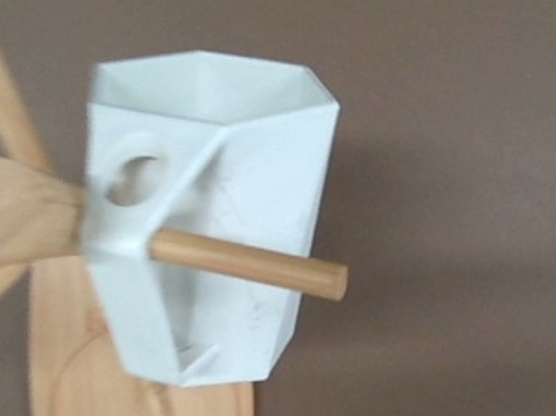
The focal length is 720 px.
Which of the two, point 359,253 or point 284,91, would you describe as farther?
point 359,253

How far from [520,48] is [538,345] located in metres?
0.20

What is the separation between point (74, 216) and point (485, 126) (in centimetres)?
34.8

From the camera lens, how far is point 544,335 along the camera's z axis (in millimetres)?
480

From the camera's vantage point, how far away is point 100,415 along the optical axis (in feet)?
1.47

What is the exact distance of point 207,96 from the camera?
23.0cm

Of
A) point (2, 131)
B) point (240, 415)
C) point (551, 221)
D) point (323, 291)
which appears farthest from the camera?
point (551, 221)

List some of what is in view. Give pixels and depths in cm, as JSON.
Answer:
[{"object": "small white faceted cup", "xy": [207, 218], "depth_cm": 21.8}]

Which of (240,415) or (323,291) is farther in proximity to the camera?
(240,415)

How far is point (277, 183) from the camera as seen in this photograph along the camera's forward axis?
0.23m

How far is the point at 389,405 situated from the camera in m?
0.47

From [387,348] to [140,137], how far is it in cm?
30.5

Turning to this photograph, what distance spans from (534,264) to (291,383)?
0.19 meters

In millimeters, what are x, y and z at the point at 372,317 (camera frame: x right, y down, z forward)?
(64, 74, 472)

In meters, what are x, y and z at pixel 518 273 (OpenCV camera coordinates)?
(0.166, 0.045, 0.481)

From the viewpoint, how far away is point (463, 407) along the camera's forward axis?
47.4 centimetres

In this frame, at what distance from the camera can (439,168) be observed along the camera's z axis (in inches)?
18.88

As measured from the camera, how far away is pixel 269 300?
0.26 meters
